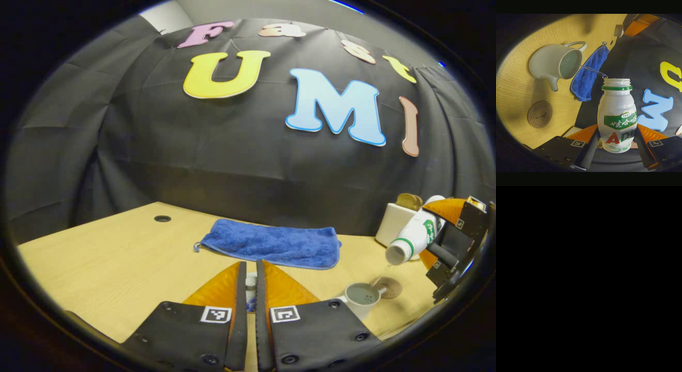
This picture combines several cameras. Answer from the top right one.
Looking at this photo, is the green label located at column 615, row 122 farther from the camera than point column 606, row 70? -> no
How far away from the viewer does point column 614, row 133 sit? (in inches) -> 4 inches
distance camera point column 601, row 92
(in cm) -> 48 centimeters
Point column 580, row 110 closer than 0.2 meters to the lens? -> no
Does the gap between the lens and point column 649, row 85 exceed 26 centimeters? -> yes
